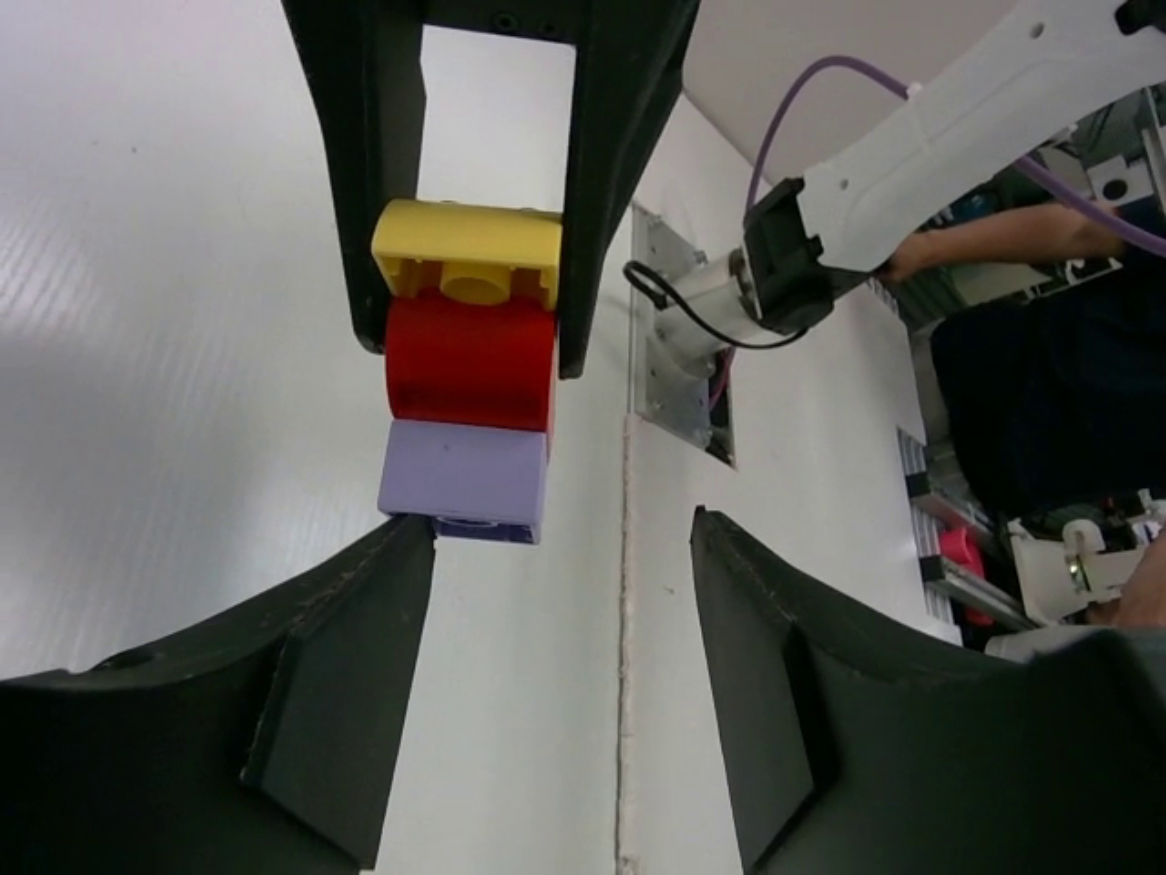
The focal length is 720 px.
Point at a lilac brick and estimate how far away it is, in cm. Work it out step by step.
Pixel: (476, 478)
Edge pixels: (384, 474), (543, 488)
Apparent size = sqrt((543 - 384)**2 + (488 - 474)**2) = 160 px
Real size ~ 3.2 cm
Depth = focal length * real size / apparent size = 720 * 3.2 / 160 = 14.4 cm
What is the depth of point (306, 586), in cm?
10.2
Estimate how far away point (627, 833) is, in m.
0.40
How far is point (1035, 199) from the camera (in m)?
1.20
